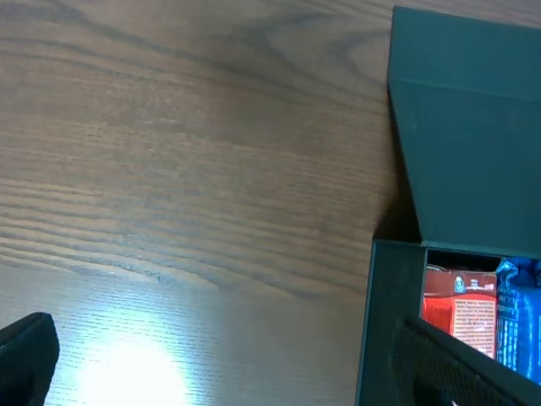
1. Please find the distance between the lid and the gripper's fingertips.
0.386 m
